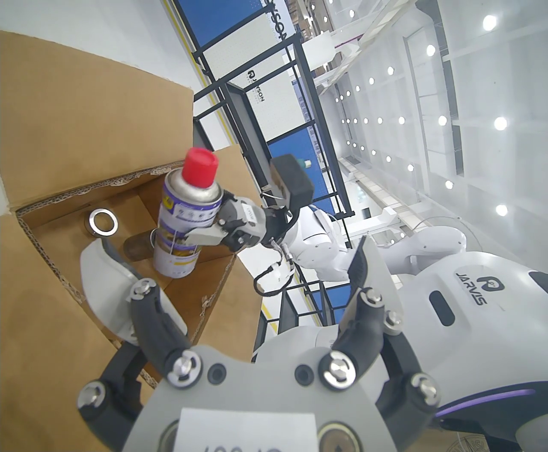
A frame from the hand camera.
By my estimate, the dark cylinder at column 137, row 247 is 1.2 feet from the camera.
In this image, the depth of the spot at column 451, row 60 is roughly 10.6 feet.
In camera coordinates, the spot at column 189, row 62 has a depth of 7.8 feet.
The spot at column 181, row 24 lies at roughly 8.0 feet from the camera.
